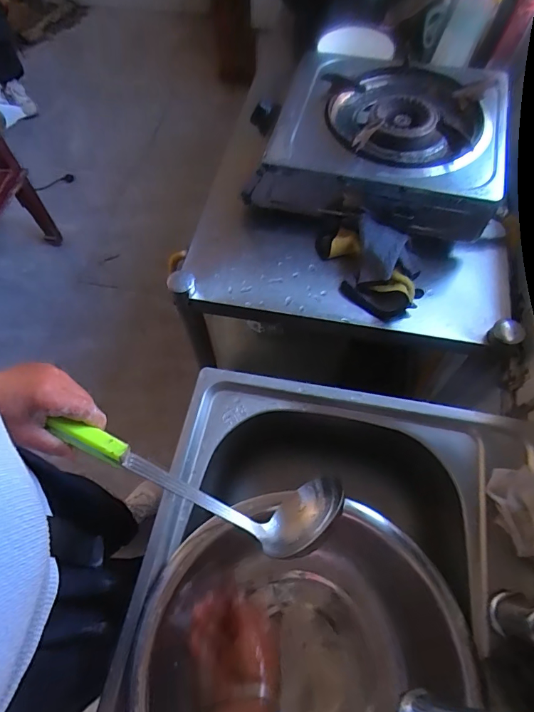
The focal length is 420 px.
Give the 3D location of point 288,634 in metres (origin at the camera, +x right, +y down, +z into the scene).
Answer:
(0.026, 0.340, 0.514)

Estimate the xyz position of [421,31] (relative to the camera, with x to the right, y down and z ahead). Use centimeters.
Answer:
(28.6, -60.2, 78.1)

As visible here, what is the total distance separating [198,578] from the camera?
48.5 cm

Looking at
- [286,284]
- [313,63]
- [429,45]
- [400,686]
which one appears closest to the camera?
[400,686]

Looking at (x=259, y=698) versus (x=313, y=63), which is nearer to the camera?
(x=259, y=698)

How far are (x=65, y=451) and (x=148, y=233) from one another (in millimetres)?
1344

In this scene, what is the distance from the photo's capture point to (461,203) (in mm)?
569

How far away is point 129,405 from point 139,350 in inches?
7.30

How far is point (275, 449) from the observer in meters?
0.604

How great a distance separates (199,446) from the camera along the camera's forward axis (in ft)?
1.705

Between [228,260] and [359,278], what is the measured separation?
199 millimetres

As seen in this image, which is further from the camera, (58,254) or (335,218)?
(58,254)

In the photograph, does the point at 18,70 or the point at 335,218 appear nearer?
the point at 335,218

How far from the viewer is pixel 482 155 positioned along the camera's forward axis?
57.7 centimetres

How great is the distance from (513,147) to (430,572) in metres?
0.562

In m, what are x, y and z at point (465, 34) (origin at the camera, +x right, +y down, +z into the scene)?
(0.349, -0.566, 0.742)

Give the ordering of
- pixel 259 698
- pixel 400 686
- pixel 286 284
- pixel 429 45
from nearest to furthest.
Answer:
pixel 259 698
pixel 400 686
pixel 286 284
pixel 429 45

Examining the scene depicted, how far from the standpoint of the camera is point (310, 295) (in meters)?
0.607

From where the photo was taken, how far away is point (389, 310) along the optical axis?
581 millimetres

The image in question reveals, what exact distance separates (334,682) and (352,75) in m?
0.844

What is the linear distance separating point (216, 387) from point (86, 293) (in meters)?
1.171

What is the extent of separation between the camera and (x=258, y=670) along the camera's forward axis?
41.8cm

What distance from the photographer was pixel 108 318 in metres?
1.494
